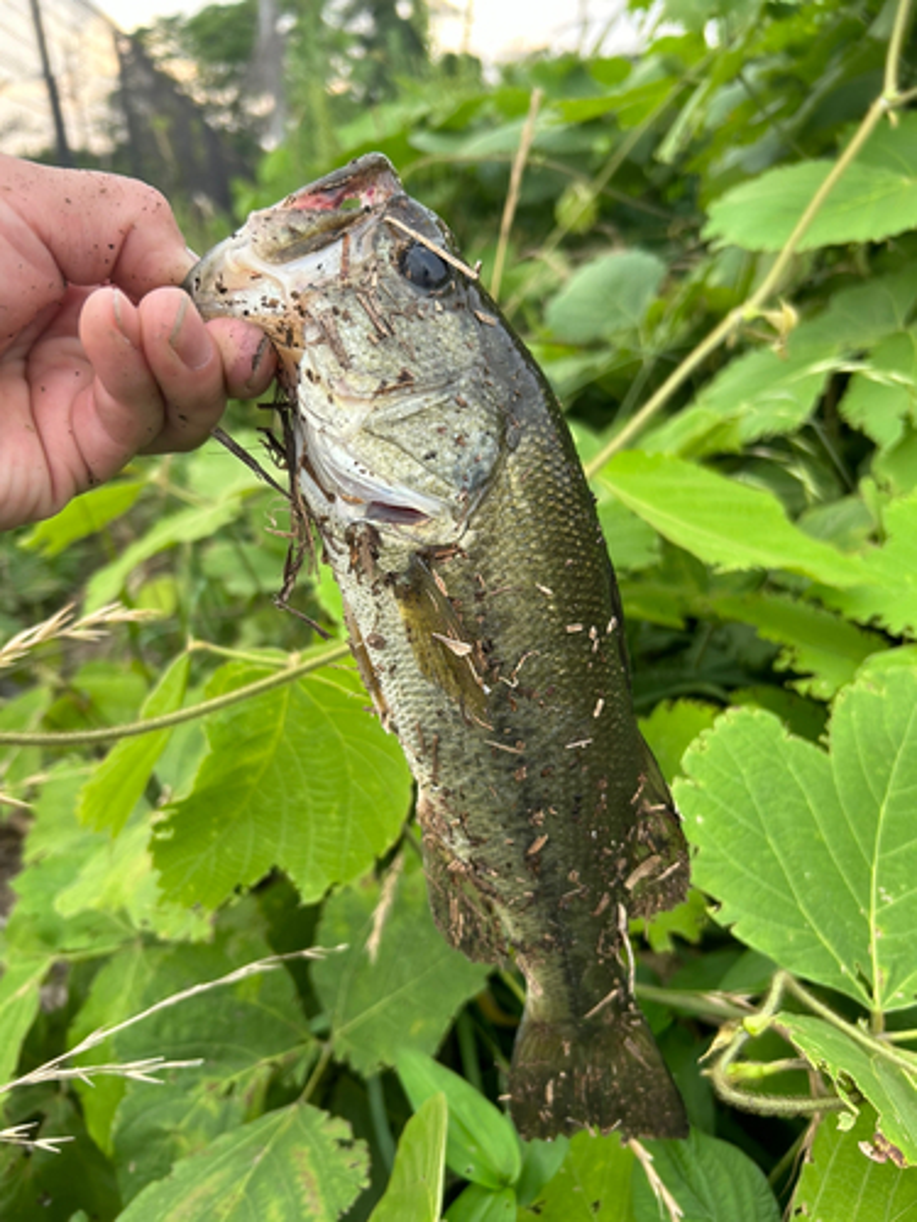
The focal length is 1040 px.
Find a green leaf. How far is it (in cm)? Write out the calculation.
Pixel: (722, 519)
Edges: (605, 468), (857, 578)
Span in pixels = sqrt((857 - 605)^2 + (578 - 468)^2) = 275 px
Physical span: about 9.5 cm
Depth = focal length * physical span / span in pixels = 1040 * 9.5 / 275 = 35.9 cm
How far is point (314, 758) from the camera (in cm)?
37.2
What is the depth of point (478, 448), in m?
0.28
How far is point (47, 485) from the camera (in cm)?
31.7
